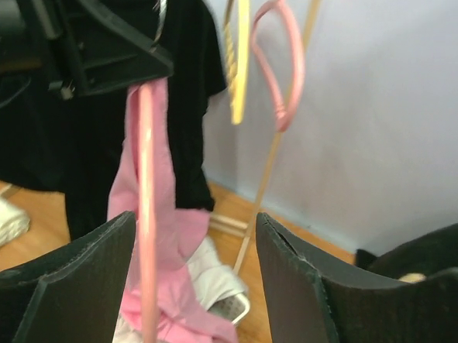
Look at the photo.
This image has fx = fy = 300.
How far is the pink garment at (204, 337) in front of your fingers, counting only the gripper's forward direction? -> 0.022 m
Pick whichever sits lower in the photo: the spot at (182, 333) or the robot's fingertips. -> the spot at (182, 333)
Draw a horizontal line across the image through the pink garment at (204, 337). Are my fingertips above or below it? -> above
